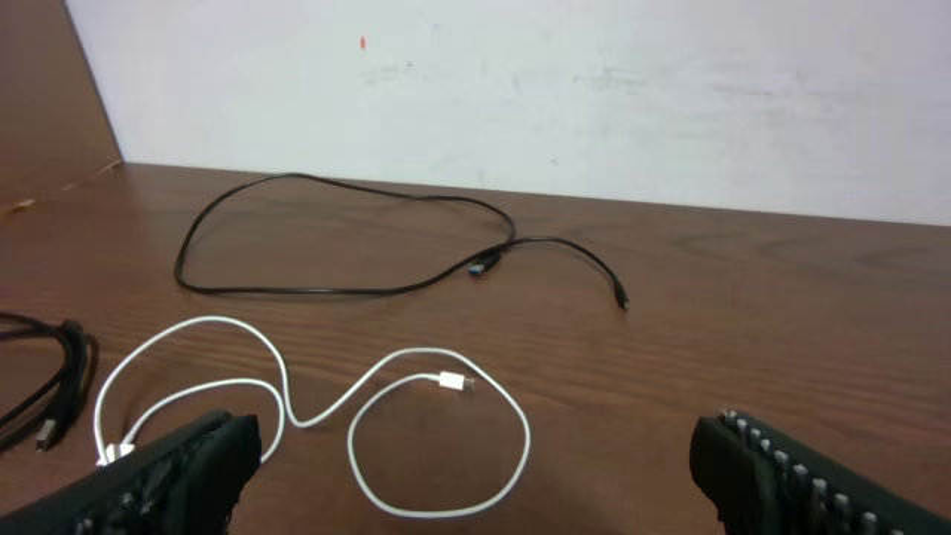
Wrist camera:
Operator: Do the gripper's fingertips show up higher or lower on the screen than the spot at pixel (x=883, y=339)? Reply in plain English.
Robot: In the frame, the gripper's fingertips appear lower than the spot at pixel (x=883, y=339).
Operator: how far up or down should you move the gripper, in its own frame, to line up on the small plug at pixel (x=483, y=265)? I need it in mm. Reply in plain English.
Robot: You'd move 124 millimeters down.
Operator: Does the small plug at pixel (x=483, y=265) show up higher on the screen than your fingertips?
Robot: Yes.
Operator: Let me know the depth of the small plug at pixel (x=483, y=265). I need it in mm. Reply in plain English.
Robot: Looks like 452 millimeters.
